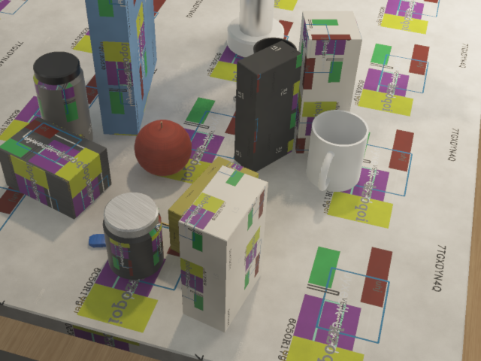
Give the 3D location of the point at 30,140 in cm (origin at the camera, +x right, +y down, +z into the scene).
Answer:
(-29.0, -5.6, 97.6)

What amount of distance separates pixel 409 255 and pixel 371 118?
28.7 cm

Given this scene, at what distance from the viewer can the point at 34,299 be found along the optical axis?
0.871 metres

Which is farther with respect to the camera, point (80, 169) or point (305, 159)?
point (305, 159)

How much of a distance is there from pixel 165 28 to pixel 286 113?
41.4 cm

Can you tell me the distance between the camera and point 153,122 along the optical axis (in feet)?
3.304

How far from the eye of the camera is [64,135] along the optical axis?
985mm

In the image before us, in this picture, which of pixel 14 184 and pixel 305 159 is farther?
pixel 305 159

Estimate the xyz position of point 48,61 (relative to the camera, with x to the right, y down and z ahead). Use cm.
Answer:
(-26.8, -16.7, 98.6)

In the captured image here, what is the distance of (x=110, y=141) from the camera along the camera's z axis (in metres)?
1.086

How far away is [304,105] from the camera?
101.4cm

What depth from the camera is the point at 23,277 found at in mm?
896

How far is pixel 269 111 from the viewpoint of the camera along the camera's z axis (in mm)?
982

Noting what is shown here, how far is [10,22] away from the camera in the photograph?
1.321 meters

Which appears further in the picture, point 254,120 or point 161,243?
point 254,120

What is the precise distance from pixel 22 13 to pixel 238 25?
0.420 meters

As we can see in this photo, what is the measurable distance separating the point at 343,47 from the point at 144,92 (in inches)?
13.71
